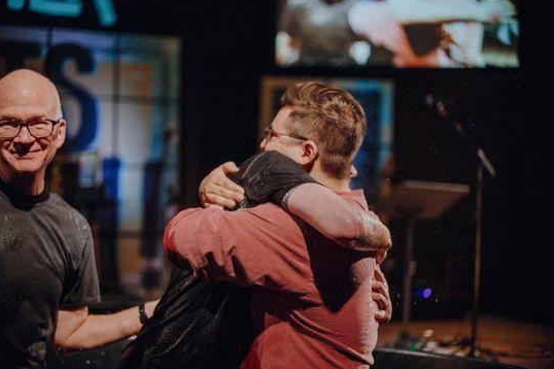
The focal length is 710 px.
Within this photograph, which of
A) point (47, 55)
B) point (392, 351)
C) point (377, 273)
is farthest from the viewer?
point (47, 55)

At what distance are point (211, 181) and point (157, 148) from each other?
614 cm

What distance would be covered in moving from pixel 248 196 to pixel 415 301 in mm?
4546

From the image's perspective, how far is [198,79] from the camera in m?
6.48

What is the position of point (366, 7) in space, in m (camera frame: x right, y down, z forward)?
(0.83, -1.64, 6.62)

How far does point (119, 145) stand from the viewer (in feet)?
25.3

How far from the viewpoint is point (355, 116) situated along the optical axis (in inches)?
71.9

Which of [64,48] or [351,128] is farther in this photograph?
[64,48]

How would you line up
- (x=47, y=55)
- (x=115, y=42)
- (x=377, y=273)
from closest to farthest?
(x=377, y=273) → (x=47, y=55) → (x=115, y=42)

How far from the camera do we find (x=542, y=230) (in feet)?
20.4

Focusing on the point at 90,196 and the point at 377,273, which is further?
the point at 90,196

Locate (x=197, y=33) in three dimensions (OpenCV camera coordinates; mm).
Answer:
(-728, -1376, 6457)

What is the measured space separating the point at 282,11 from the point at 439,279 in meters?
2.85

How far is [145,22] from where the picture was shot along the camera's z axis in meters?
6.21

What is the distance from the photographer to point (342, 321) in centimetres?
167

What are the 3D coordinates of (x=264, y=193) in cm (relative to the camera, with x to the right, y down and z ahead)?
(-3, 2, 165)

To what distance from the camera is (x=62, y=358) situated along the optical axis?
7.60ft

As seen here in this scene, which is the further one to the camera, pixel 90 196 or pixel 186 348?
pixel 90 196

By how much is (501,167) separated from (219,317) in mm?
5144

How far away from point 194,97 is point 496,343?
3334 millimetres

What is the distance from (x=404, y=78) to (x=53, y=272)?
17.4 ft

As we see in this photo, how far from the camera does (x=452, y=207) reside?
660cm

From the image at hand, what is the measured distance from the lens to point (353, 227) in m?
1.56
